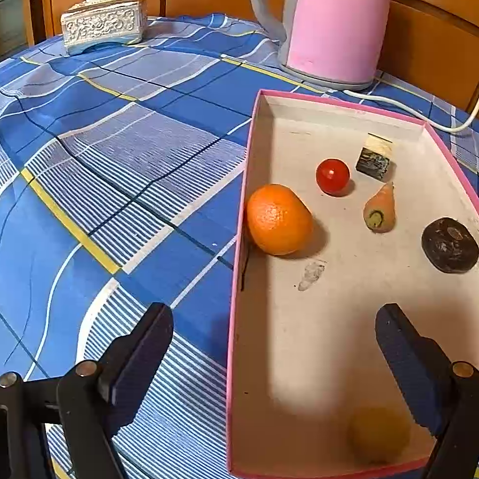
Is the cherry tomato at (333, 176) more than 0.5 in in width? yes
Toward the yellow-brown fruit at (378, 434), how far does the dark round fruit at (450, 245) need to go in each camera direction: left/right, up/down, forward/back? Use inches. left by 2.6 in, down by 3.5 in and back by 2.4 in
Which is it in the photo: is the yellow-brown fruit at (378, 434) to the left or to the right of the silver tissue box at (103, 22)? right
